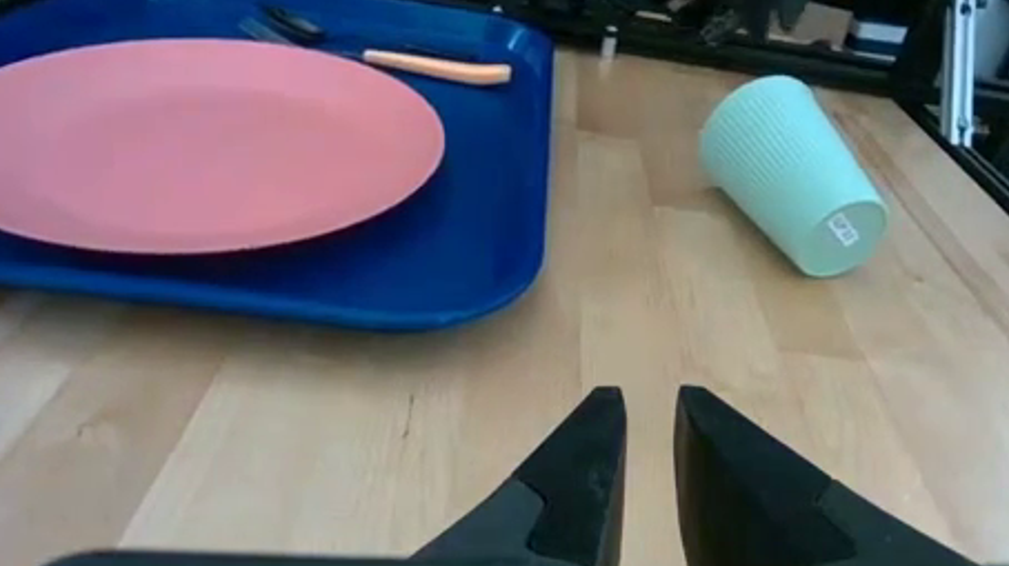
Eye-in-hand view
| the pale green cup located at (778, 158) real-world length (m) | 0.125 |
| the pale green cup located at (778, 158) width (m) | 0.066 |
